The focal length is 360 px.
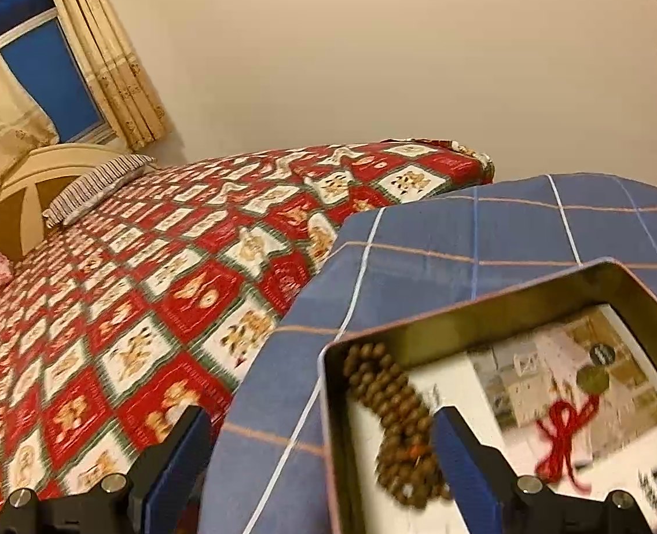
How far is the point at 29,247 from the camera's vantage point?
1.47m

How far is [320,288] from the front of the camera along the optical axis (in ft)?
0.95

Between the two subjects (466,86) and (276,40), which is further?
(276,40)

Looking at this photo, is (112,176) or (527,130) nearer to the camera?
(527,130)

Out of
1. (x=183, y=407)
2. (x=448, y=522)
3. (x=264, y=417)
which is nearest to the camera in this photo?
(x=448, y=522)

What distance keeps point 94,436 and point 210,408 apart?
12.7 cm

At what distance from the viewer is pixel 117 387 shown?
0.28 m

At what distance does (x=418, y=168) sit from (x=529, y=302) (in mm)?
333

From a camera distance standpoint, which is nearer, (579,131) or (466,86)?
(579,131)

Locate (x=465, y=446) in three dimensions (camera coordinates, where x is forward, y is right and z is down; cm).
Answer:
(8.3, 3.8, 4.8)

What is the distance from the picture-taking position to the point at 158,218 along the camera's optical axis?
0.76 meters

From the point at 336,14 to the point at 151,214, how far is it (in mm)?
1206

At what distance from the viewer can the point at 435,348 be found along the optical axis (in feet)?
0.67

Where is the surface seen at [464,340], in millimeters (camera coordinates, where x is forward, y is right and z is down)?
(204, 84, 43)

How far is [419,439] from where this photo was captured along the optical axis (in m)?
0.15

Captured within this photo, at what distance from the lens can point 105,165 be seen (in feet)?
5.01

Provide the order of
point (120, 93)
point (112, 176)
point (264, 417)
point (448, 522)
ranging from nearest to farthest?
point (448, 522) → point (264, 417) → point (112, 176) → point (120, 93)

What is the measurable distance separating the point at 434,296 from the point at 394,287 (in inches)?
1.27

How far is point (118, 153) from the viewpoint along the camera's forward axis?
1.74 m

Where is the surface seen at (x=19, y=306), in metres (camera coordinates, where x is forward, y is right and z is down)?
(0.726, -0.875, 0.074)

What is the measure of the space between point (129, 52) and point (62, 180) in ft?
2.84

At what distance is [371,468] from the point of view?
0.538 ft

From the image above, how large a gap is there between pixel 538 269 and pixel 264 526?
10.50 inches
